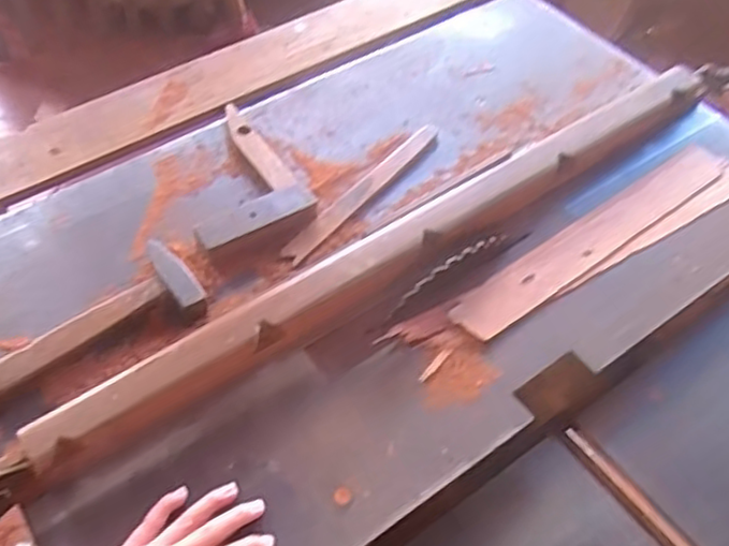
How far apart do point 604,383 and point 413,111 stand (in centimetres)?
39.1

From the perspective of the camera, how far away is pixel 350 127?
0.856 m

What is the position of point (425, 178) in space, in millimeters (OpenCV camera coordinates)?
(69, -108, 820)

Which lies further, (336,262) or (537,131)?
(537,131)

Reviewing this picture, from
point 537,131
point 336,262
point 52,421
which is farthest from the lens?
point 537,131

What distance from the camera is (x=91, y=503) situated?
1.856 ft

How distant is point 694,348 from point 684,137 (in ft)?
0.926

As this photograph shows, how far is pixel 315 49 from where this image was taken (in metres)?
0.948

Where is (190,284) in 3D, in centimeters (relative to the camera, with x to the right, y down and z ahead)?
(-16.7, 1.1, 66.8)

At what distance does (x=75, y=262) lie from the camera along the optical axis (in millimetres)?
703

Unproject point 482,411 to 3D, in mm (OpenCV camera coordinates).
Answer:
(104, 123, 642)

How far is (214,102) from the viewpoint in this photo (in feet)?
2.813

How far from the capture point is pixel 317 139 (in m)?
0.839

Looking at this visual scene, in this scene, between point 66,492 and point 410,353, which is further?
point 410,353

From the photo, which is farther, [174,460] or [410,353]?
[410,353]

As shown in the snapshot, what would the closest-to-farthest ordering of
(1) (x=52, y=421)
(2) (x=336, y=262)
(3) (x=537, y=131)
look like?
(1) (x=52, y=421)
(2) (x=336, y=262)
(3) (x=537, y=131)

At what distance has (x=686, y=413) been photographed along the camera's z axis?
70.3 centimetres

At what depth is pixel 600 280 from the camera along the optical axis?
74.8cm

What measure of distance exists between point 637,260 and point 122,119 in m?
0.607

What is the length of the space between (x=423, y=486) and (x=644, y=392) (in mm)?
257

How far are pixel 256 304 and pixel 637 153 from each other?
52.8 cm

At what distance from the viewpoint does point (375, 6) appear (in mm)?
1018

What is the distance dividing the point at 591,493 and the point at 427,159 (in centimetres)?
39.9
